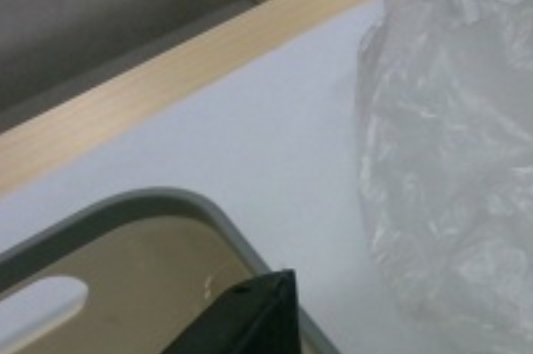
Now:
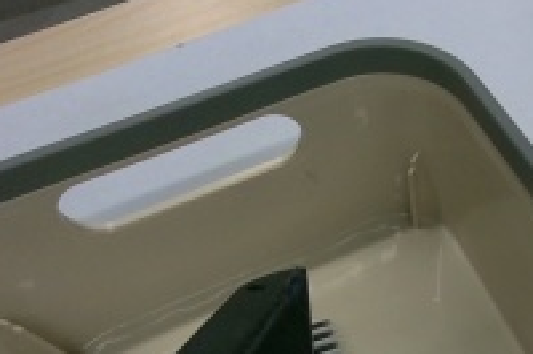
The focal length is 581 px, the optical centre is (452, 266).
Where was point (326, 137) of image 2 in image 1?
[114, 284]
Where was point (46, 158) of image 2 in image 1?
out of view
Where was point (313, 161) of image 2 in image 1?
[106, 305]
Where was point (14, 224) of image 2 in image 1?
out of view
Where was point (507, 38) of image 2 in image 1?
[307, 146]
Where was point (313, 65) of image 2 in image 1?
[77, 229]
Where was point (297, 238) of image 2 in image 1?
out of view
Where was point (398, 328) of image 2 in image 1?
out of view
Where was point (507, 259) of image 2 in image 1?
out of view
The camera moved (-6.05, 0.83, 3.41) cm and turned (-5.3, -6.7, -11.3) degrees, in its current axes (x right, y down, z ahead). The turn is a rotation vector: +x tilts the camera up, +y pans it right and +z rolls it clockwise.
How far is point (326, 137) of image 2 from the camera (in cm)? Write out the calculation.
In image 1: (114, 284)
Lens distortion: small
Without the rotation = (114, 284) rotated by (5.3, 6.7, 11.3) degrees = (205, 174)
Parallax in x = 205 − 326 = -121 px
Pixels from centre = 205 − 452 = -247 px
Depth = (focal length × move right − pixels from centre × move ahead) / parallax = (581 × (-6.05) − (-247) × 3.41) / (-121) = (-3515.05 − (-842.27)) / (-121) = -2672.78 / (-121) = 22.1 cm
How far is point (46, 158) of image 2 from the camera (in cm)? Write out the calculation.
In image 1: out of view, so can't triangulate
Depth by eye ≈ 17.2 cm
